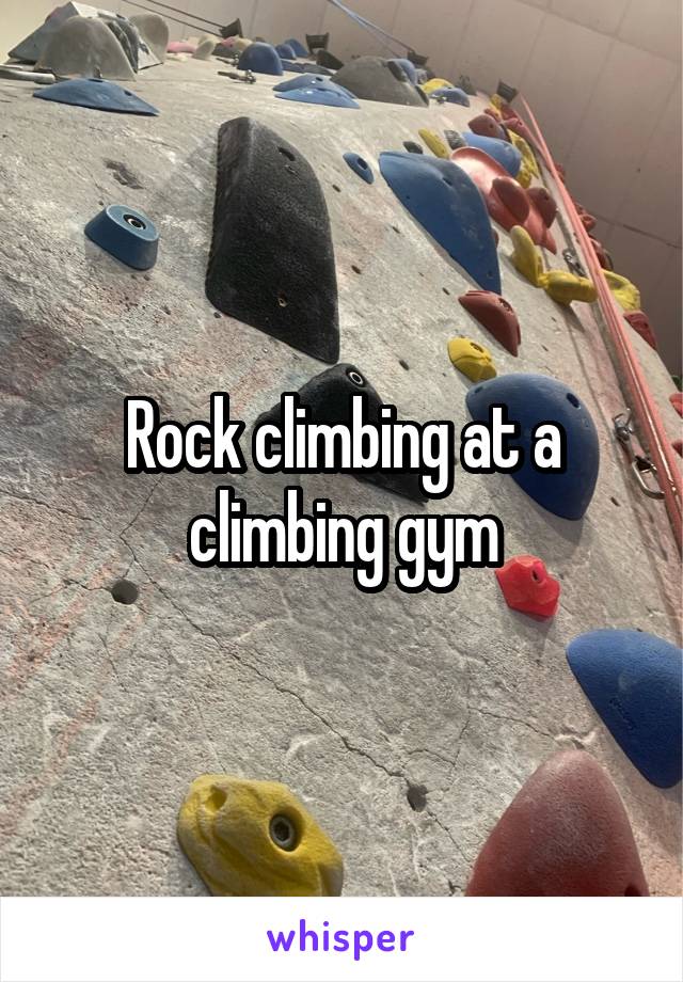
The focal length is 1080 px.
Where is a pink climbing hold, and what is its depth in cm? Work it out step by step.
Position in the image: (528, 586)
Endpoints: (505, 564), (556, 612)
Span in pixels = sqrt((556 - 505)**2 + (612 - 564)**2) = 70 px
Real span ~ 9.4 cm
Distance from the camera = focal length * real span / span in pixels = 1080 * 9.4 / 70 = 145.0 cm
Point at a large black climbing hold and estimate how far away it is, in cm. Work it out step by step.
Position in the image: (272, 242)
Endpoints: (242, 116), (306, 353)
Span in pixels = sqrt((306 - 242)**2 + (353 - 116)**2) = 245 px
Real span ~ 37.1 cm
Distance from the camera = focal length * real span / span in pixels = 1080 * 37.1 / 245 = 163.5 cm
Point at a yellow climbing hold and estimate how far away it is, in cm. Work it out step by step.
Position in the image: (256, 840)
Endpoints: (184, 804), (342, 883)
Span in pixels = sqrt((342 - 184)**2 + (883 - 804)**2) = 177 px
Real span ~ 17.3 cm
Distance from the camera = focal length * real span / span in pixels = 1080 * 17.3 / 177 = 105.6 cm
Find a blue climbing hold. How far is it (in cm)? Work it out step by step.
Position in the image: (534, 412)
Endpoints: (506, 375), (587, 507)
Span in pixels = sqrt((587 - 506)**2 + (507 - 375)**2) = 155 px
Real span ~ 24.1 cm
Distance from the camera = focal length * real span / span in pixels = 1080 * 24.1 / 155 = 167.9 cm
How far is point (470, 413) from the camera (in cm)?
172.5
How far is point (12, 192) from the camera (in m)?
1.439
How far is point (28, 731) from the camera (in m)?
1.063
